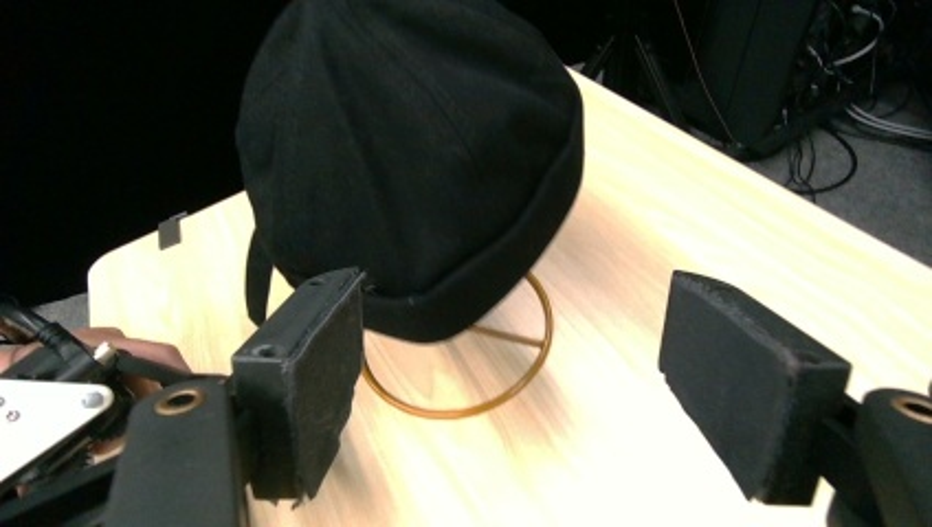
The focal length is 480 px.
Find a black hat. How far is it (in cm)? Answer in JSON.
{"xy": [407, 154], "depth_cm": 17.5}
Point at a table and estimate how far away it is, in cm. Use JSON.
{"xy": [614, 438], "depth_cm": 31.0}
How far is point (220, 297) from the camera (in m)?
0.446
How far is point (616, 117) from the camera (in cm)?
53.2
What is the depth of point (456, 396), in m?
0.346
